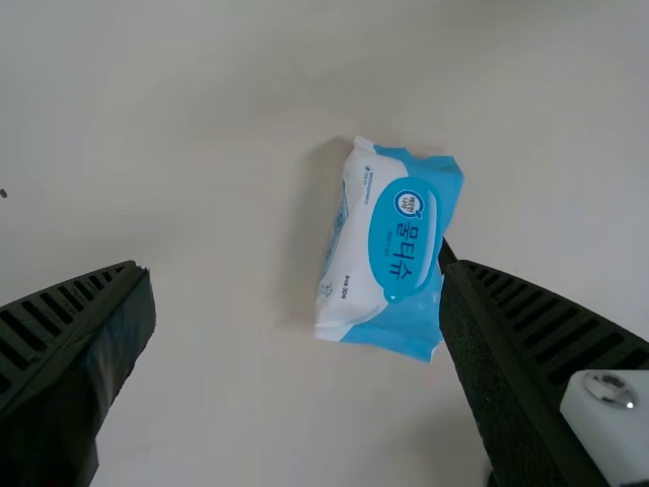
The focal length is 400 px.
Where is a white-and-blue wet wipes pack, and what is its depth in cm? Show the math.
Pixel: (379, 289)
Opposite edges: (331, 236), (436, 258)
Apparent span = √((436 − 331)² + (258 − 236)²) = 107 px
Actual span ≈ 7.0 cm
Distance from the camera = focal length × actual span ÷ apparent span = 400 × 7.0 ÷ 107 = 26.2 cm
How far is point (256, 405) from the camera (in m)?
0.267
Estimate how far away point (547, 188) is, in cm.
33.4
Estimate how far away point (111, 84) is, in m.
0.287
